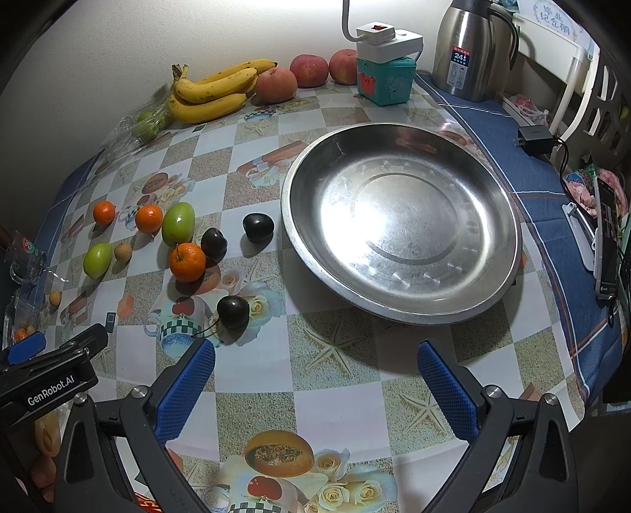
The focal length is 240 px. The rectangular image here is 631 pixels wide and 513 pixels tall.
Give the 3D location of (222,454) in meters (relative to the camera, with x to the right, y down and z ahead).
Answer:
(-0.074, 0.146, 0.143)

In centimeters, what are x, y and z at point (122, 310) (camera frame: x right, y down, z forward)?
(-21.7, 4.4, 20.7)

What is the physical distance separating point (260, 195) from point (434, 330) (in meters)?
0.214

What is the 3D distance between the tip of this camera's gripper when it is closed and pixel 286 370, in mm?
63

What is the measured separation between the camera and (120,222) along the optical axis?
0.268 m

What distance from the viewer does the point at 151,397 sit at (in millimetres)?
60

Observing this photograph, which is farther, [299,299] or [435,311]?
[299,299]

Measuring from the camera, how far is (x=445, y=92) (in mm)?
340

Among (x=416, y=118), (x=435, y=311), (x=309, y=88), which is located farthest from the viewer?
(x=309, y=88)

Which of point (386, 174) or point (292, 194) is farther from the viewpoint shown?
point (386, 174)

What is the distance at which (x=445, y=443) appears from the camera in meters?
0.131

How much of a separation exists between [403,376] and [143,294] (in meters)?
0.262

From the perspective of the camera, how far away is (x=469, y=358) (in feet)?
0.523

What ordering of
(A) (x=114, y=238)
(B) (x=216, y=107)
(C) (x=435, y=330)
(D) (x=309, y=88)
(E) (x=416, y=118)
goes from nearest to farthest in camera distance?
(C) (x=435, y=330) < (A) (x=114, y=238) < (E) (x=416, y=118) < (B) (x=216, y=107) < (D) (x=309, y=88)

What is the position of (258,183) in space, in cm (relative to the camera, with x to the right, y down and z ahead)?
(-6.3, -9.9, 25.6)

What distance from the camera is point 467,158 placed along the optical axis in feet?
0.695

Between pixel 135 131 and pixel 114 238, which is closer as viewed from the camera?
pixel 114 238

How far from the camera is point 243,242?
22.5 centimetres

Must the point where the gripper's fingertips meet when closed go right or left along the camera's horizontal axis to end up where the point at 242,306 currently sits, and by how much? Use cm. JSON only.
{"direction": "left", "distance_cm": 5.8}

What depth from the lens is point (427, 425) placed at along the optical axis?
0.463 ft

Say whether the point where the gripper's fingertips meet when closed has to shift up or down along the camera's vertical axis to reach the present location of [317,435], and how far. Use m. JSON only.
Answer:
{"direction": "down", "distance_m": 0.083}

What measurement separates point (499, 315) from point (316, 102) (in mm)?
385

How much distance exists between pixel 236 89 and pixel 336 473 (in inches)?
20.50

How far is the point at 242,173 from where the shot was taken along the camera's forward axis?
0.876ft

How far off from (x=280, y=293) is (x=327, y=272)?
0.171 ft

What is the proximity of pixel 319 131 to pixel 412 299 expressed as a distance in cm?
24.4

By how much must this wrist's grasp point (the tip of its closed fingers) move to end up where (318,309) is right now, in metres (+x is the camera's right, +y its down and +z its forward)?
(0.002, -0.006, 0.062)
